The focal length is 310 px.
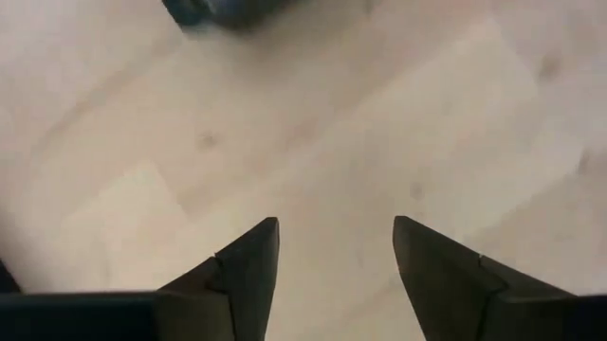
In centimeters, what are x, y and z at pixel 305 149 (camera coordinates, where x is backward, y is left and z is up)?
(-16.4, 0.0, 1.3)

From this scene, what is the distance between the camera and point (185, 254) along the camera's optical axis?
17.2 centimetres

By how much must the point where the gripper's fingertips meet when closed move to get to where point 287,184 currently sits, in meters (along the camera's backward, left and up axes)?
(-0.056, 0.020, 0.013)

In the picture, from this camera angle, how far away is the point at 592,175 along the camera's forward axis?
0.15 meters

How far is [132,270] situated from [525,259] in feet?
0.71

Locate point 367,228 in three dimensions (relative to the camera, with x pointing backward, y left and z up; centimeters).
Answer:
(-16.5, -3.3, -3.0)

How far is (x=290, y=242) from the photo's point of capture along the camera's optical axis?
168mm

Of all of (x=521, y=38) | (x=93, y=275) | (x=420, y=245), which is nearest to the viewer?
(x=420, y=245)

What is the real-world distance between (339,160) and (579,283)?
141mm

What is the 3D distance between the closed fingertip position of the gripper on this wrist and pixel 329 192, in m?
0.06

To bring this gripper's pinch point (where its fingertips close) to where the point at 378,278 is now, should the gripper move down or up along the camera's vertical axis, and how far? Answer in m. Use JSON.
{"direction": "down", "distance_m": 0.038}

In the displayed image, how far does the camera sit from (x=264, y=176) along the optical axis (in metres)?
0.17

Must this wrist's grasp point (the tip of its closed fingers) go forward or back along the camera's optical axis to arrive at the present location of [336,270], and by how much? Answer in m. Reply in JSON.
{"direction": "forward", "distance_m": 0.058}

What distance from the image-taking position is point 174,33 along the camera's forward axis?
0.540ft

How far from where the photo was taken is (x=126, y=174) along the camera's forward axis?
17.1 cm

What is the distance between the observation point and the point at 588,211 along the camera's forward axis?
0.16m

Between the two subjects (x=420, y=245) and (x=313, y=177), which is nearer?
(x=420, y=245)

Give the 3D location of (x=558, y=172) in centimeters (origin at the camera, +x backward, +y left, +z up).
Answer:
(-15.6, -13.0, 0.0)

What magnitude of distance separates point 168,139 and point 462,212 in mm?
163

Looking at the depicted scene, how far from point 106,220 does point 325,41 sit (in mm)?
157

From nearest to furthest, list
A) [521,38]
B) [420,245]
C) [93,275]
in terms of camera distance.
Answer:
[420,245]
[521,38]
[93,275]

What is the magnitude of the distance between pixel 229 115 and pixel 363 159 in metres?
0.08

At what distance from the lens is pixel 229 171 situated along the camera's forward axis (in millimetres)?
168

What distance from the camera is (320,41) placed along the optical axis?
16.0 centimetres

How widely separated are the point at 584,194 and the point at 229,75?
19.5cm

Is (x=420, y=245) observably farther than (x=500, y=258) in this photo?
No
